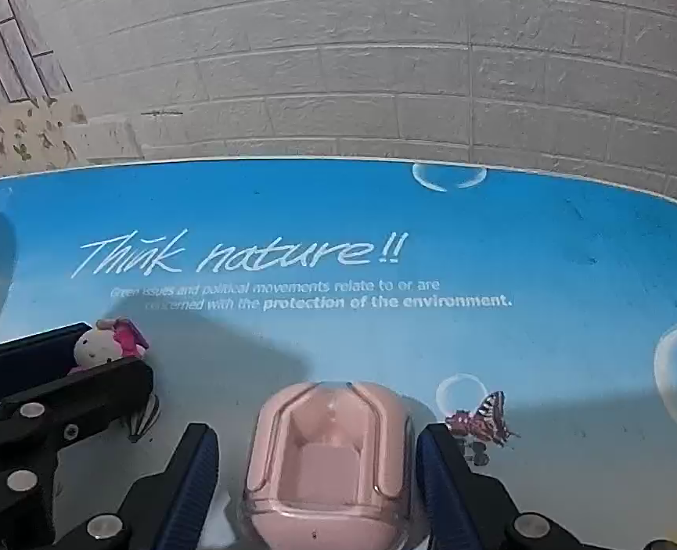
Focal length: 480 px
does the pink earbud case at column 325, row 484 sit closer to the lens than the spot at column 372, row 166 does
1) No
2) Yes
2
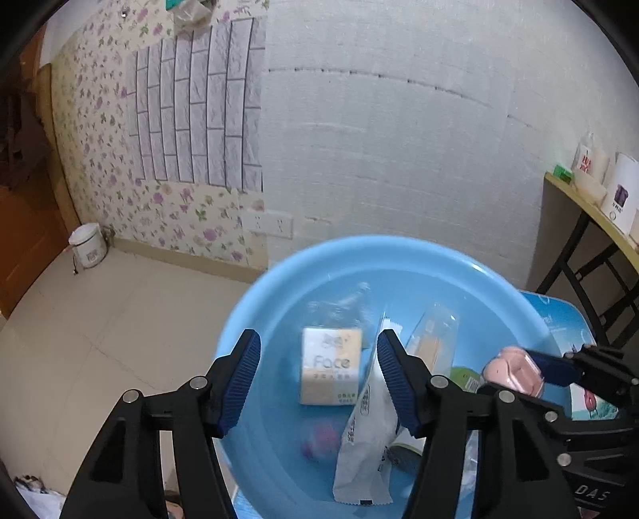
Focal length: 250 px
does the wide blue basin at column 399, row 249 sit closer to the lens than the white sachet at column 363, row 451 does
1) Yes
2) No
2
